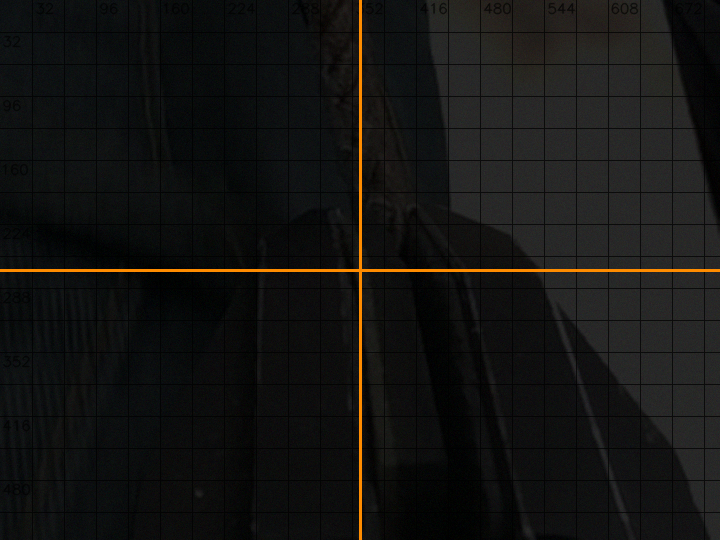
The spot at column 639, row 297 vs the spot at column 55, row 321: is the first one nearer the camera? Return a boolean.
False
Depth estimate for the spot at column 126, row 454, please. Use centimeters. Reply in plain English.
The spot at column 126, row 454 sits about 12.3 cm away.
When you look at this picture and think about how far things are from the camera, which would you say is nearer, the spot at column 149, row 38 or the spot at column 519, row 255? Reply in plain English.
The spot at column 519, row 255 is nearer.
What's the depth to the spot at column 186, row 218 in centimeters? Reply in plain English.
Depth: 14.4 cm.
